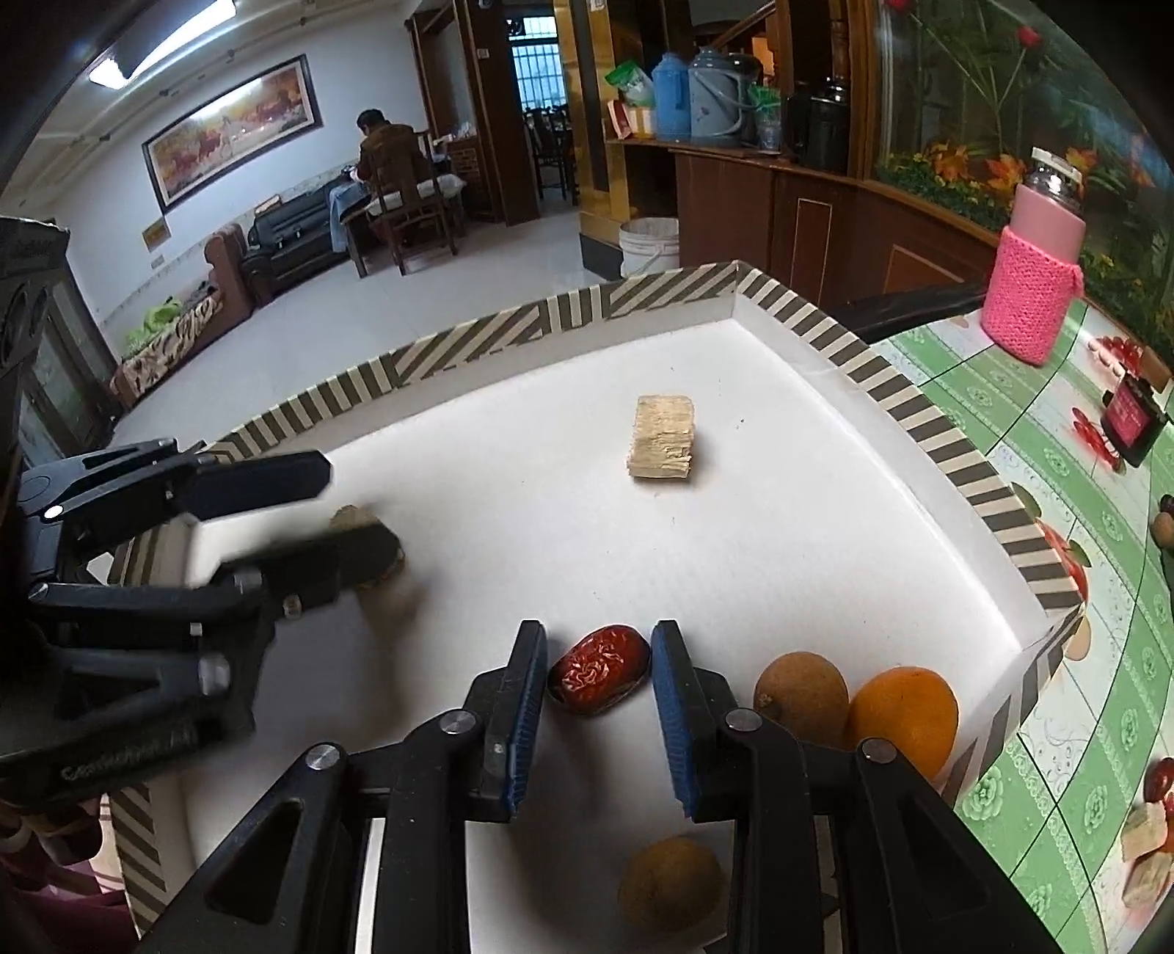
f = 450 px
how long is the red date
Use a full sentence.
The true length of the red date, not its pixel size, is 0.029 m.
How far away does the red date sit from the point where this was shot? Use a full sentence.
From the look of it, the red date is 0.113 m from the camera.
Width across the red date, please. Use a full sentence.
The real width of the red date is roughly 0.019 m.
